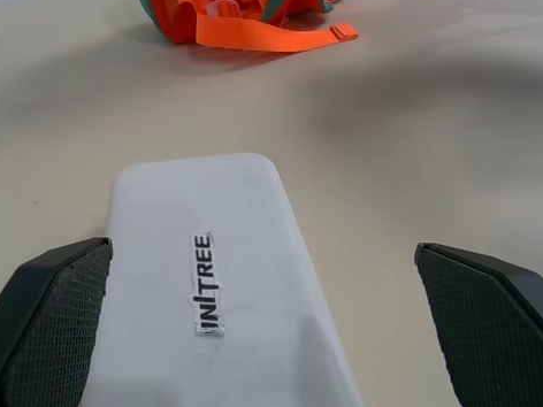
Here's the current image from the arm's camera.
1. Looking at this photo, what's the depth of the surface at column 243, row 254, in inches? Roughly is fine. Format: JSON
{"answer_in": 6}
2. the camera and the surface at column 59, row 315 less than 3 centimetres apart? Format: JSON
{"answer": false}
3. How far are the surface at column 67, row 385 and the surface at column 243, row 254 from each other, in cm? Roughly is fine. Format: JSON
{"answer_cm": 8}
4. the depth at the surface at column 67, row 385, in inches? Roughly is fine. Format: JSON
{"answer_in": 3}
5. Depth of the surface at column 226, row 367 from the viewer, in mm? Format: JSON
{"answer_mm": 118}
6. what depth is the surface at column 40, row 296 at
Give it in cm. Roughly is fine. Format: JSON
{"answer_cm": 7}
